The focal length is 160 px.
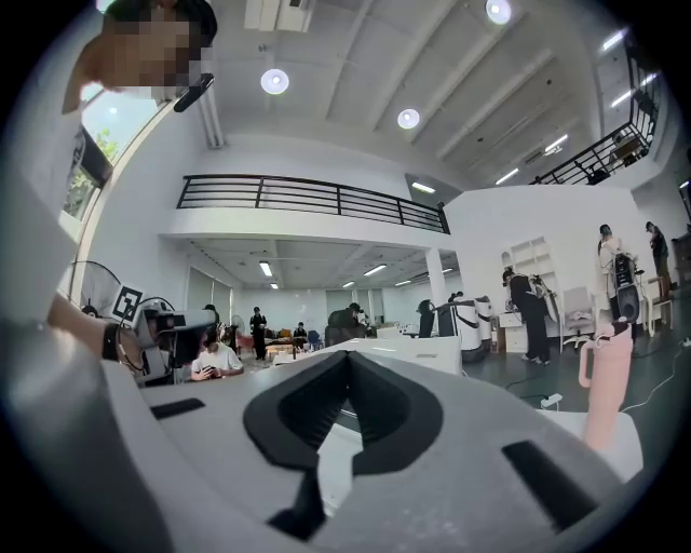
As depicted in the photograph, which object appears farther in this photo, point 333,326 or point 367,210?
point 367,210

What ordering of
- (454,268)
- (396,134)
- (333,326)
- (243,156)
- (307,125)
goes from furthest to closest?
(454,268) → (396,134) → (307,125) → (243,156) → (333,326)

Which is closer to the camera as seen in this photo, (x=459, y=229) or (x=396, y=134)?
(x=459, y=229)

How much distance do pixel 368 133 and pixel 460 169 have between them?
4048 millimetres

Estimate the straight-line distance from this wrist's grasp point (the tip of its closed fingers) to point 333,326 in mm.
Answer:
1535

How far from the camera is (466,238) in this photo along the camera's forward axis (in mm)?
3391

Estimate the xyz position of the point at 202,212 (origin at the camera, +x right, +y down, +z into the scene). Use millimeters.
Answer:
(-2331, -943, 2039)

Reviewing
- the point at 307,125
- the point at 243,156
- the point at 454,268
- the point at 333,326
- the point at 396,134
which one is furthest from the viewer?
the point at 454,268

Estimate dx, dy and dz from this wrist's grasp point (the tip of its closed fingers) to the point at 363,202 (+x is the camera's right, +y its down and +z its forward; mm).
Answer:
(389, -1554, 3315)

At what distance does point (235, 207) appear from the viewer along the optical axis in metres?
2.25

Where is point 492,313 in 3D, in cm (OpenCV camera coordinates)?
(311.2, 92.3, 268.3)

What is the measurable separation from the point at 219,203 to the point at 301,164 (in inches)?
75.87

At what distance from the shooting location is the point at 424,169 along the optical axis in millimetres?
4365

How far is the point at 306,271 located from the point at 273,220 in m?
3.06

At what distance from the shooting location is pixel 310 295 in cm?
694.3

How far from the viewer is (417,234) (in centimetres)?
339.3

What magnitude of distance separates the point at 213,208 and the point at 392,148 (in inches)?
191.42

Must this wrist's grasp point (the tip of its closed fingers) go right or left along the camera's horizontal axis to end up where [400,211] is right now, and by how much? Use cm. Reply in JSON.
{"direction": "right", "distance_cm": 129.6}

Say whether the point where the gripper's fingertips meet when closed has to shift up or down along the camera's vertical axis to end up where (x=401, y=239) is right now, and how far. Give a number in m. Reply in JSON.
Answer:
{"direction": "up", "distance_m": 0.691}

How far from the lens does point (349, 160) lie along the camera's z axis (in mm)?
3689

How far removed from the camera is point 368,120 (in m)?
3.74

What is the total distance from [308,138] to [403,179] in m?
2.84

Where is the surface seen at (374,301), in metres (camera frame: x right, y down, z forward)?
(1.355, 1.527, 7.675)

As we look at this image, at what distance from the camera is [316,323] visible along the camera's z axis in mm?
6759

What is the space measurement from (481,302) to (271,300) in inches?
271.30

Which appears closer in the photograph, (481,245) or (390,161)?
(481,245)

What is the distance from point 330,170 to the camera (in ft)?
11.24
